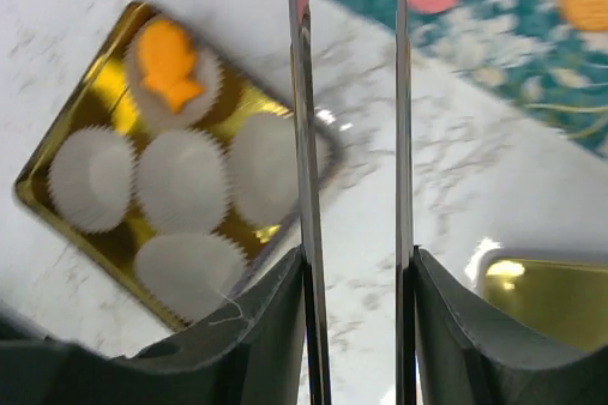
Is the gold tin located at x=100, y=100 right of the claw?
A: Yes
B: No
B
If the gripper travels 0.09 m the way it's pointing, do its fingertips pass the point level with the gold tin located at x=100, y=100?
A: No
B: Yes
A
